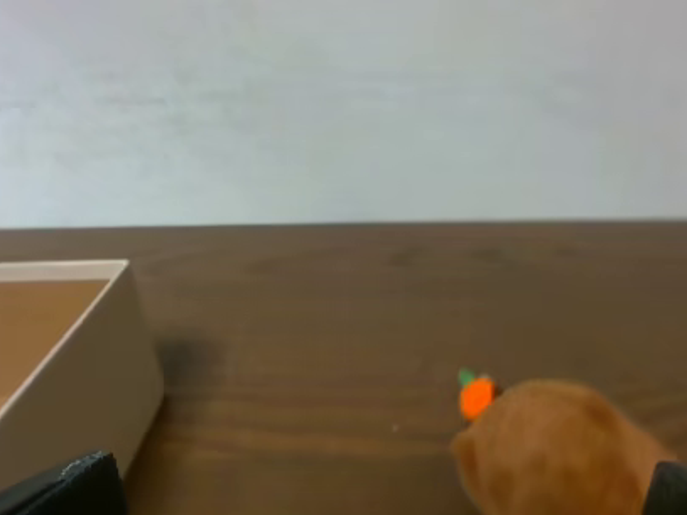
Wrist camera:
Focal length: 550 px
Right or left: which direction should I push the box at 2,377 to widen its gap from the photo's centre line?
left
Would shifting the gripper to the right, as the camera sees it, shrink its sideways misalignment with the brown plush toy at 557,458?
yes
